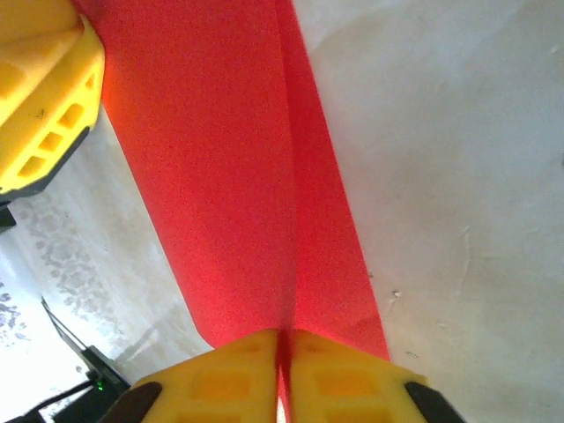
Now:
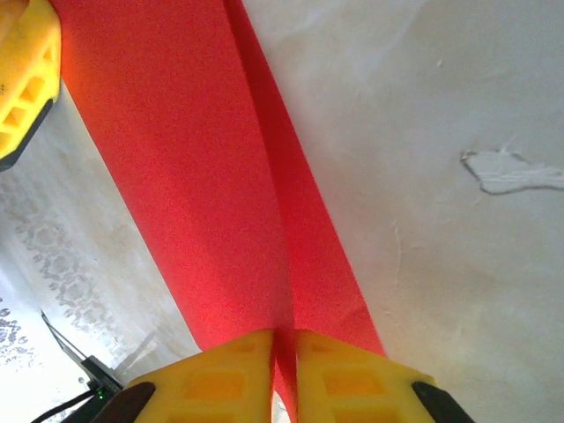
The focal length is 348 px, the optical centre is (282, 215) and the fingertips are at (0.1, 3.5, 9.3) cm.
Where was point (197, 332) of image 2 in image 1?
[204, 329]
